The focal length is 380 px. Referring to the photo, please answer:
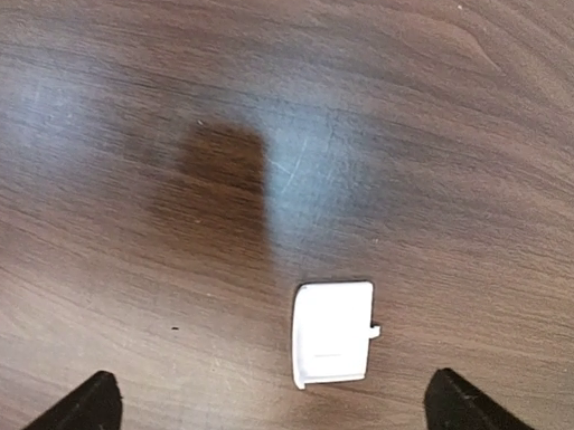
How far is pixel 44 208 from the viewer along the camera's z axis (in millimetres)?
149

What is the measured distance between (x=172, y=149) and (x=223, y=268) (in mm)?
55

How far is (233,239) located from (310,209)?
35 millimetres

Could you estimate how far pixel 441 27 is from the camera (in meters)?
0.156

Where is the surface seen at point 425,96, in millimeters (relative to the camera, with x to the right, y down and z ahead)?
(63, -53, 159)

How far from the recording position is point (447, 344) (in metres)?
0.174

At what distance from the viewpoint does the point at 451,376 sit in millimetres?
87

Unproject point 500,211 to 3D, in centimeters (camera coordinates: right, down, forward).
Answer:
(10.6, -0.1, 16.9)

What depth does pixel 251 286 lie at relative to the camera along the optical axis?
0.161 meters

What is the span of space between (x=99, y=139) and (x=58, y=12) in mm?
69

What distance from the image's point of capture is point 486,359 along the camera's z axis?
0.584 feet

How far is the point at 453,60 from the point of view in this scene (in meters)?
0.158

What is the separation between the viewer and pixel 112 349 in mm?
159

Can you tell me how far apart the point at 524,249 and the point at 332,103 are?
0.125 metres

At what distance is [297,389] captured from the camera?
0.169 m

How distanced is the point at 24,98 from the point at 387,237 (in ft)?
0.592

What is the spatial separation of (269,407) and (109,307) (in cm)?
8.9

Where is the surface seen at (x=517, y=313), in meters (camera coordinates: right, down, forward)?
(0.125, 0.055, 0.177)
